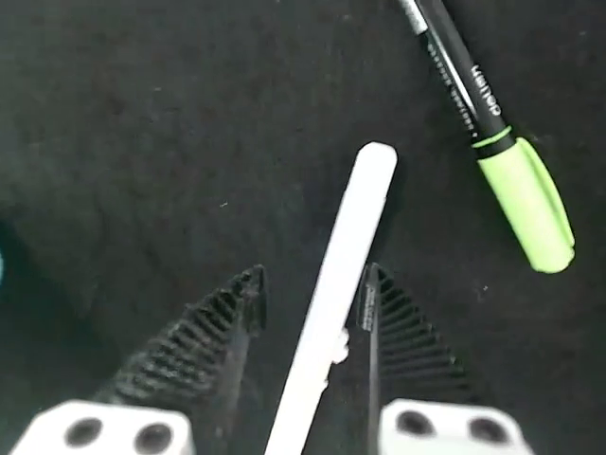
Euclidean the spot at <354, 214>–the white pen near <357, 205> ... 3mm
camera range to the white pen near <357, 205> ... 135mm
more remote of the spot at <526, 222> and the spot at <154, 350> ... the spot at <526, 222>
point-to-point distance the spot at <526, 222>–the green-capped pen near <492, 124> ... 31mm
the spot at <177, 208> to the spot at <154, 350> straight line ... 67mm
